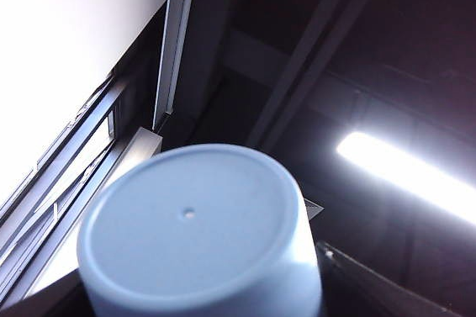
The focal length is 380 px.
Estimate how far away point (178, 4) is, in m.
2.375
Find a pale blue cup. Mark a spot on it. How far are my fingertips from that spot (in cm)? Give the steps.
Where the fingertips would meet: pixel (216, 256), depth ≈ 13.3 cm
Pale blue cup: pixel (193, 222), depth ≈ 9.1 cm
Ahead = object depth - fingertip depth = 9.1 - 13.3 = -4.2 cm
Right of the fingertips ≈ -0.6 cm
Down from the fingertips ≈ -1.7 cm
Straight-line distance = √(ahead² + right² + down²) = √((-4.2)² + (-0.6)² + (-1.7)²) = 4.6 cm
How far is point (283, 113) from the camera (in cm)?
293.7
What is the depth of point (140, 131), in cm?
318.4
